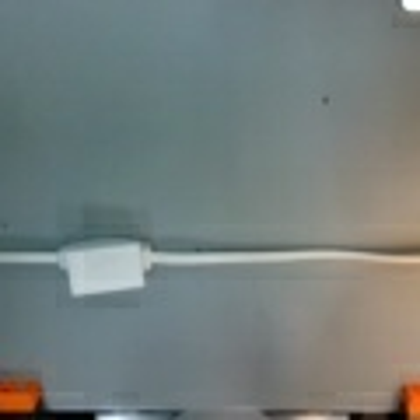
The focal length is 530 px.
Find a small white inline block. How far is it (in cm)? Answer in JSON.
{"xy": [103, 267], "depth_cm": 32.2}
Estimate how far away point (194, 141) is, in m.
0.321
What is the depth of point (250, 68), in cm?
30.6
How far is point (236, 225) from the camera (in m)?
0.339
